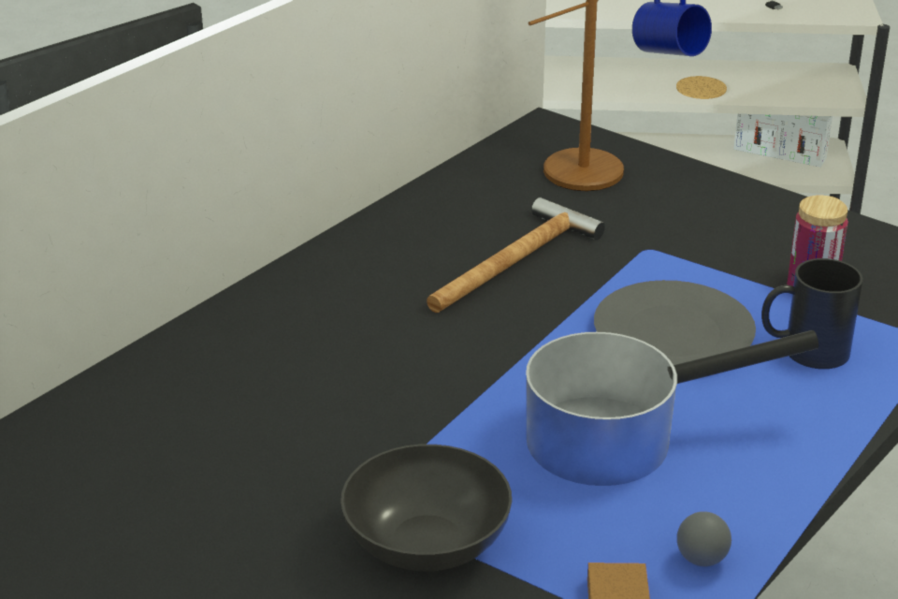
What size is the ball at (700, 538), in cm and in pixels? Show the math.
Real size ≈ 5.5 cm
Endpoints: (676, 538), (731, 538)
Size in pixels = 731 − 676 = 55 px
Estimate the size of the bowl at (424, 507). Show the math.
Real size ≈ 17.7 cm
Endpoints: (344, 517), (510, 497)
Size in pixels = √((510 − 344)² + (517 − 497)²) = 167 px
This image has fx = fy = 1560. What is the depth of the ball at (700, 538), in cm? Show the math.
Distance = focal length × real size / size in pixels = 1560 × 5.5 / 55 = 156.0 cm
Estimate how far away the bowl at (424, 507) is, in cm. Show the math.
Distance = focal length × real size / size in pixels = 1560 × 17.7 / 167 = 165.3 cm
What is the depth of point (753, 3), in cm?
284.3
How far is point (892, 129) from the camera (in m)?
4.236
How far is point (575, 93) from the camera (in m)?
2.899
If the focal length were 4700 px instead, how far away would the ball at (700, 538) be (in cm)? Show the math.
Distance = focal length × real size / size in pixels = 4700 × 5.5 / 55 = 470.0 cm
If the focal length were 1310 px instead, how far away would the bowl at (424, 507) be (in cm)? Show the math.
Distance = focal length × real size / size in pixels = 1310 × 17.7 / 167 = 138.8 cm
